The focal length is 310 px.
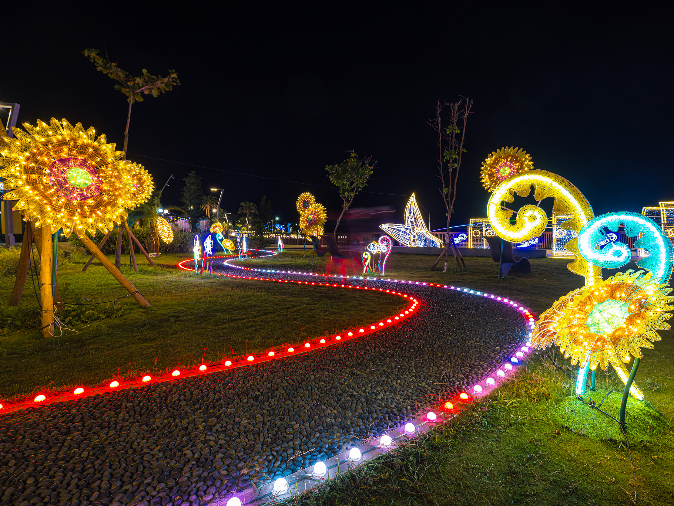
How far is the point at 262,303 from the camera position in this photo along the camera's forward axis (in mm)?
5788

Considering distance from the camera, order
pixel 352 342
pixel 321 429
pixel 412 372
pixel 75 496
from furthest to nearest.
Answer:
pixel 352 342 > pixel 412 372 > pixel 321 429 > pixel 75 496

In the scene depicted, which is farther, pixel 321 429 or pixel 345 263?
pixel 345 263

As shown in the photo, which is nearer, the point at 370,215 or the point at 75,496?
the point at 75,496

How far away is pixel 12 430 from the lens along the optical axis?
203 cm

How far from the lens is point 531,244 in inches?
686

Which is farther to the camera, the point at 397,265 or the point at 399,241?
the point at 399,241

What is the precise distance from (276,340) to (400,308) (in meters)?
2.51

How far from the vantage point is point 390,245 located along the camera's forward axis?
9712mm

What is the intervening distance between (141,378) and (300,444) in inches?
68.2

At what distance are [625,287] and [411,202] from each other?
63.9ft

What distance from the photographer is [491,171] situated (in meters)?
11.6

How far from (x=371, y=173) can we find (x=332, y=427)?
1724 centimetres

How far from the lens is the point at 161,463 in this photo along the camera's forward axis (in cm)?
174

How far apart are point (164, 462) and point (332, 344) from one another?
6.88ft

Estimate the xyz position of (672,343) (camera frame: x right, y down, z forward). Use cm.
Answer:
(389, 105, 357)

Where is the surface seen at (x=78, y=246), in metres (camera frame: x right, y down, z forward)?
(-12.87, -0.30, 15.90)

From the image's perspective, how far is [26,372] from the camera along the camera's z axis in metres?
2.91

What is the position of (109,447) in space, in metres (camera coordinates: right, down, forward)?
(-1.33, 1.14, 1.86)

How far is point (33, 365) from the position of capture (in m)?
3.06

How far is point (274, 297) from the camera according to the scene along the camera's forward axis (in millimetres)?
6369

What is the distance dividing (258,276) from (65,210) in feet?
20.1

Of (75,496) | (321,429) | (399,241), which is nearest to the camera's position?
(75,496)
